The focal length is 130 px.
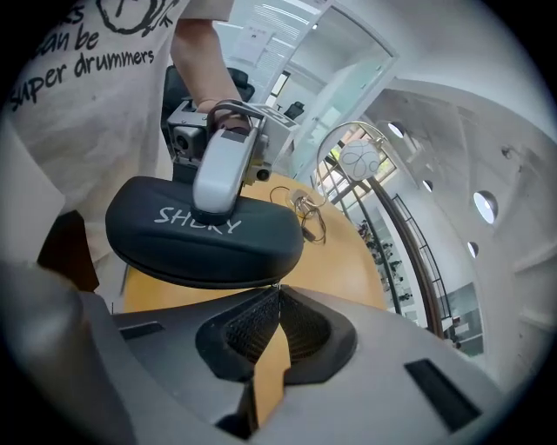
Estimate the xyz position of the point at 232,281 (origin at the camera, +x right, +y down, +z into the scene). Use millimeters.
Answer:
(-35, 45, 92)

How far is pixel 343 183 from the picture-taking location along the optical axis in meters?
4.94

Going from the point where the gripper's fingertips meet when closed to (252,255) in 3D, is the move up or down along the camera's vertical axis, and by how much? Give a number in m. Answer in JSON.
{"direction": "up", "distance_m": 0.029}

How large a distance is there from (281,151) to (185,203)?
0.420 feet

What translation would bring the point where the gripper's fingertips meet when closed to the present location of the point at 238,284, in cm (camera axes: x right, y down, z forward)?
(-2.5, -0.4, -1.1)

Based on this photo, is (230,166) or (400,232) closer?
(230,166)

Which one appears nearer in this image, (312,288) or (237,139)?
(237,139)

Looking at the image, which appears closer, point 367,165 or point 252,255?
point 252,255

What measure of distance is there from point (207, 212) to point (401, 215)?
1115mm

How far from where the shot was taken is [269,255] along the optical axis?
0.10 meters

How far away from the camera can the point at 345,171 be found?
1.254ft

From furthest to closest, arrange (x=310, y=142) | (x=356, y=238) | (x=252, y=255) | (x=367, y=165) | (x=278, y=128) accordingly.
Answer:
1. (x=310, y=142)
2. (x=356, y=238)
3. (x=367, y=165)
4. (x=278, y=128)
5. (x=252, y=255)

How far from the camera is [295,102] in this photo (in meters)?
2.82

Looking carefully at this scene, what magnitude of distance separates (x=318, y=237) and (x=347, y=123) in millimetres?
418

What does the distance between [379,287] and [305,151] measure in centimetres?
205.5

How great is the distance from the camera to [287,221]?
0.11 meters

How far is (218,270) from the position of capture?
0.09 metres

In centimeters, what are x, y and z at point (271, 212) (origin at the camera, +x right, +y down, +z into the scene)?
(-0.6, -0.8, 11.2)

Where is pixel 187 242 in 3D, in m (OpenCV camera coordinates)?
(-0.060, 0.014, 0.075)

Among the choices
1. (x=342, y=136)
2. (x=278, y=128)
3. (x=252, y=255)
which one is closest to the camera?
(x=252, y=255)

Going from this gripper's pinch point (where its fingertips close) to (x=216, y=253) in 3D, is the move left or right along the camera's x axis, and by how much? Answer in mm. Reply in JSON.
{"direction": "left", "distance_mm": 35}

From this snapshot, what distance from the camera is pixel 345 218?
736mm

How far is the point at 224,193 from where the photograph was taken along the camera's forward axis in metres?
0.09

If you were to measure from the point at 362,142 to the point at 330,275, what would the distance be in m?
0.45

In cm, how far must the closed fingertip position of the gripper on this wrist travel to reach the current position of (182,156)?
18.3

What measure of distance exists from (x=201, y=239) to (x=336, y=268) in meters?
0.51

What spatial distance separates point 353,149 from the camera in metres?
0.33
